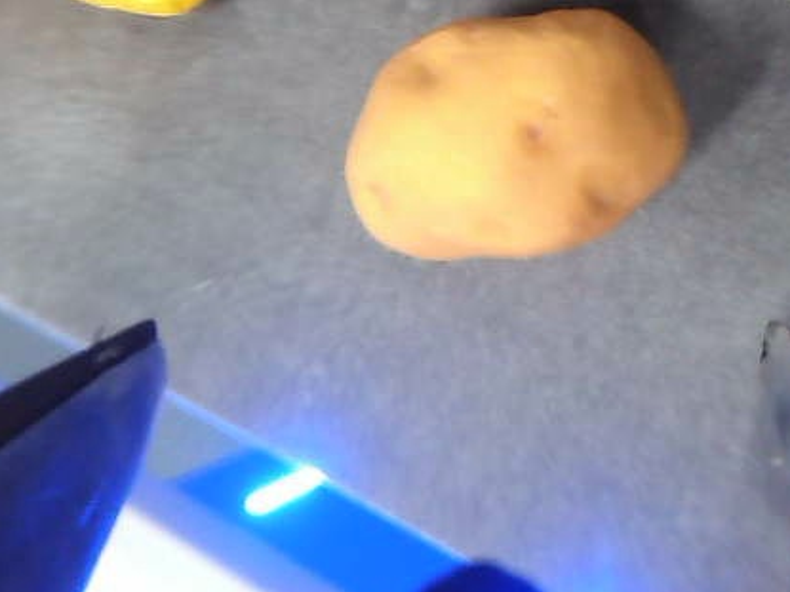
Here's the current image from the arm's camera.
Question: Where does the potato seen at 520,136 sit relative to the end effector, in its frame, along all three axes in mm? No need to be exact. Number only. Count right and down and forward as positive.
Answer: 13, -10, 73

